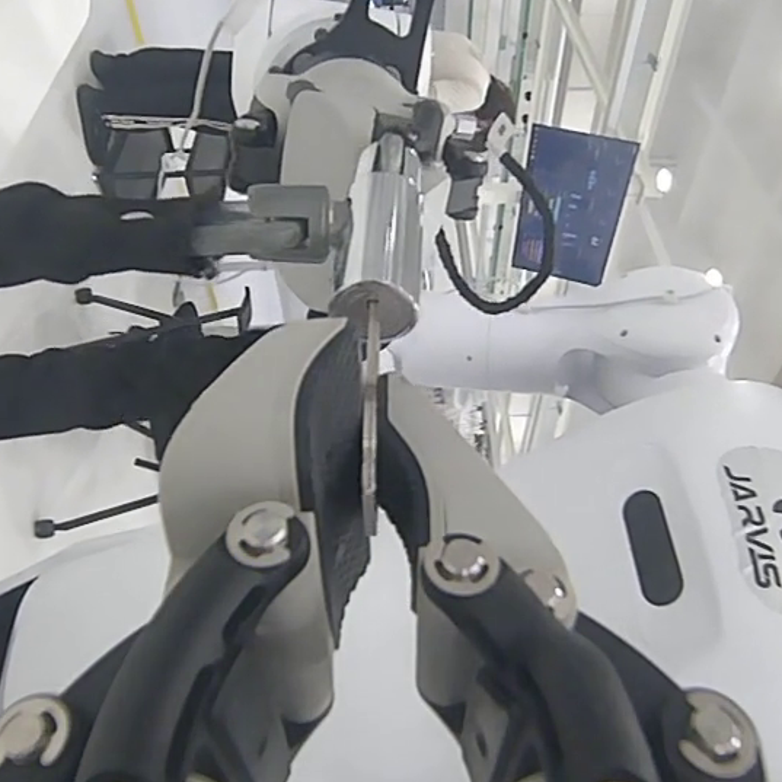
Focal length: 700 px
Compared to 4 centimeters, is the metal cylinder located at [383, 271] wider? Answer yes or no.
no
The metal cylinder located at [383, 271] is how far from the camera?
The camera is 0.141 meters from the metal cylinder located at [383, 271].
